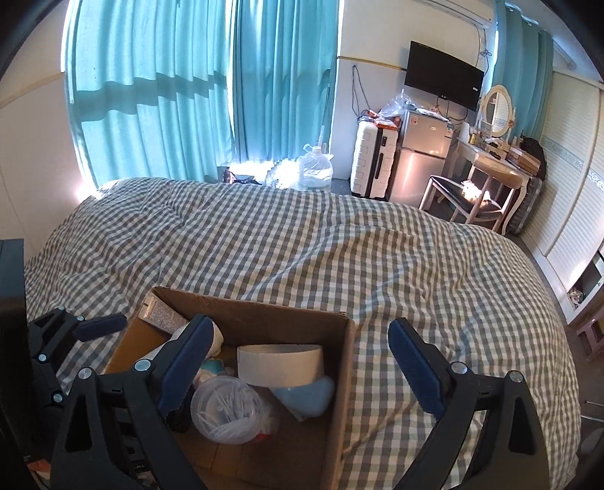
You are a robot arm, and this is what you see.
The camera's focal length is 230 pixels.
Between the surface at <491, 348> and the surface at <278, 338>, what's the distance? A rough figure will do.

Roughly 304 mm

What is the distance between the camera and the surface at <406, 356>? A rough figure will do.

Roughly 90 mm

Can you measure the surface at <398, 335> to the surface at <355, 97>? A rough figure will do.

Roughly 2103 mm

